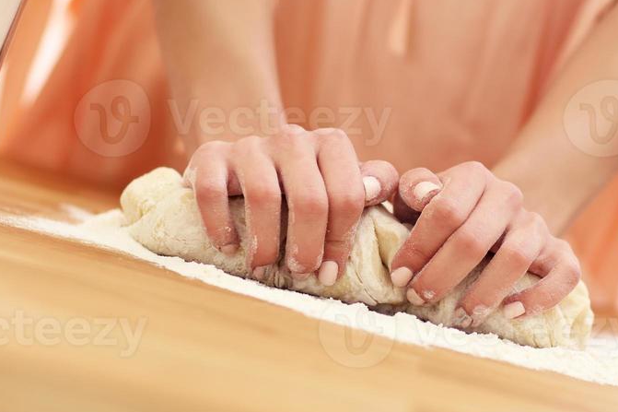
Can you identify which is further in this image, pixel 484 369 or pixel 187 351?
pixel 484 369

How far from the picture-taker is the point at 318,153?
0.66m

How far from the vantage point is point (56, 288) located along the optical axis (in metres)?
0.46

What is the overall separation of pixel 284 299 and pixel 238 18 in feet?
1.36

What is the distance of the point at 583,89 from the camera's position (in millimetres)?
979

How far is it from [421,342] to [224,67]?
0.42 metres

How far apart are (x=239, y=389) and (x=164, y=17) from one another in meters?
0.71

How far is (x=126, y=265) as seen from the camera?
23.6 inches

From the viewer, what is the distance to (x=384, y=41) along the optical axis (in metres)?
1.20

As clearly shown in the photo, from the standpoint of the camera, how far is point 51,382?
1.06ft

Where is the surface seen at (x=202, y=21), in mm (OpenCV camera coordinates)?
(-88, -153, 978)

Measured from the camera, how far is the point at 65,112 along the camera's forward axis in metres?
1.23

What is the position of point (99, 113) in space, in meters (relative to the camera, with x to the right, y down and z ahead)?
(-0.22, -0.10, 1.23)

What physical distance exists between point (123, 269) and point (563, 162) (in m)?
0.46

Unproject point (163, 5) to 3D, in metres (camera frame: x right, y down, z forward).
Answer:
(-0.13, -0.17, 1.02)

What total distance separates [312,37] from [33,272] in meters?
0.80

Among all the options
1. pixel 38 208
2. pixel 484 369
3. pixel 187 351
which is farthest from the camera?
pixel 38 208

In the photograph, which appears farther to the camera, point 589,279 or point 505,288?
point 589,279

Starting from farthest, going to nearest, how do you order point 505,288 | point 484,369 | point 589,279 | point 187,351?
1. point 589,279
2. point 505,288
3. point 484,369
4. point 187,351

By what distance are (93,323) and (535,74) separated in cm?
89

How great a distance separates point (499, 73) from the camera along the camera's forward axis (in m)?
1.20

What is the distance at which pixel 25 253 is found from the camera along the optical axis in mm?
535

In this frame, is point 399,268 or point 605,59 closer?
point 399,268
